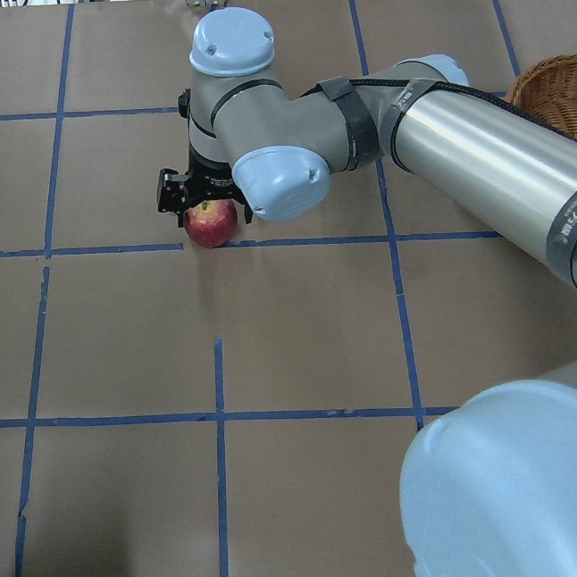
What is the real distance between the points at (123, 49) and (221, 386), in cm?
58.6
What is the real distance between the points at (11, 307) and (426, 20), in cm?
80.4
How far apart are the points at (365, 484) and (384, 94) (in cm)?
46.2
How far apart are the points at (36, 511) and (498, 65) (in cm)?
93.4
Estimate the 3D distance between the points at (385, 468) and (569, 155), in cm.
48.4
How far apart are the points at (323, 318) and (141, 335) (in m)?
0.244
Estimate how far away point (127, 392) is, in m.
0.804
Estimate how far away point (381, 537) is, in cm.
71.9
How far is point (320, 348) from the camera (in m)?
0.813
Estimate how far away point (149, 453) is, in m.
0.772
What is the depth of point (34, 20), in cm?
108.6
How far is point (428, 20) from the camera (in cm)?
103.5
